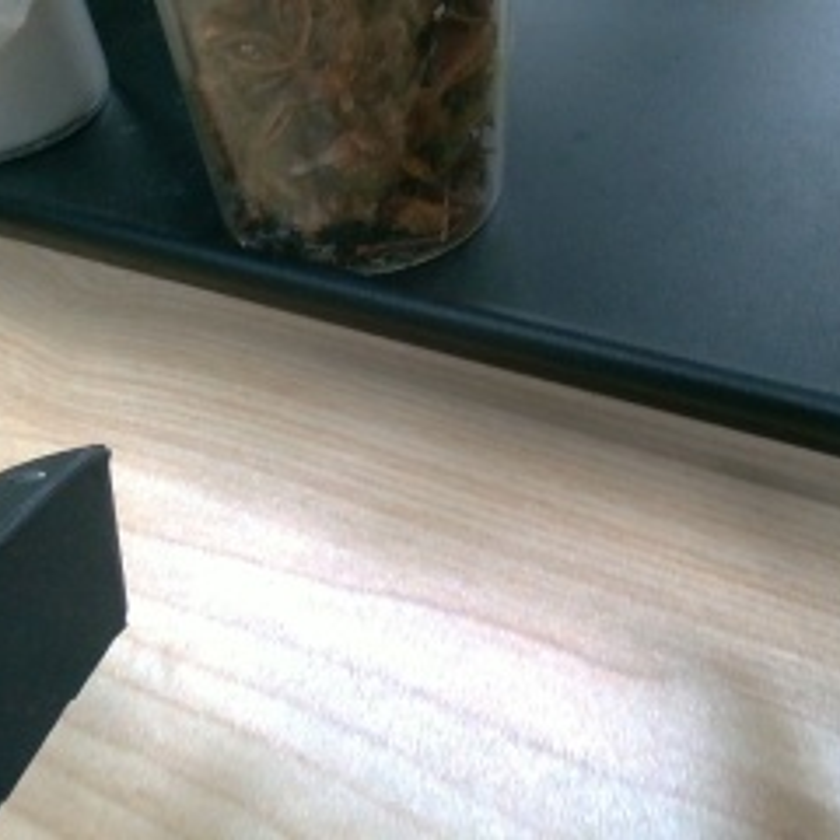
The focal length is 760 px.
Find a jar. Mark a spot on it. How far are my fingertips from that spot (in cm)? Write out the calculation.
Where the fingertips would meet: pixel (482, 463), depth ≈ 11.2 cm
Jar: pixel (344, 92), depth ≈ 13.0 cm
Ahead = object depth − fingertip depth = 13.0 − 11.2 = 1.8 cm
Right of the fingertips ≈ -2.2 cm
Down from the fingertips ≈ -6.2 cm
Total distance = √(ahead² + right² + down²) = √(1.8² + (-2.2)² + (-6.2)²) = 6.8 cm
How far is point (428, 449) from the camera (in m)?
0.141
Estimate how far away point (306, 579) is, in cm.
12.5
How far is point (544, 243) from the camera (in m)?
0.161
